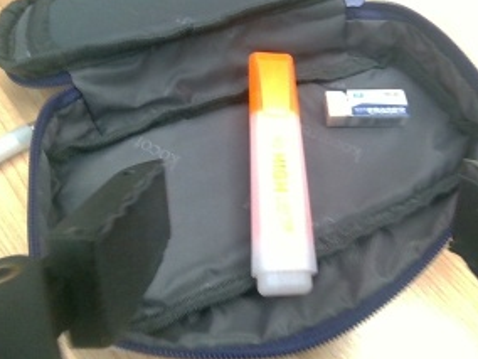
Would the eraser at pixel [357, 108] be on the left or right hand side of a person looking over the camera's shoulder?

Right

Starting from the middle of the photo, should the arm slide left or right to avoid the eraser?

Left

